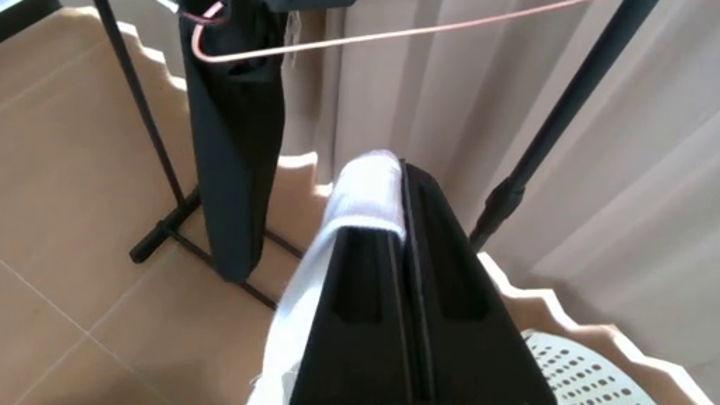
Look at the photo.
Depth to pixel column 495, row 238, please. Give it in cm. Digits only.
130.5
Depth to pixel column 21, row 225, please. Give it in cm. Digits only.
132.4
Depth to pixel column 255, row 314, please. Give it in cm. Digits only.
126.5
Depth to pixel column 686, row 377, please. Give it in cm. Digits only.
123.5
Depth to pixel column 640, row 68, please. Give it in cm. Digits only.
73.9
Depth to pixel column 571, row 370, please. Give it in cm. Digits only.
105.7
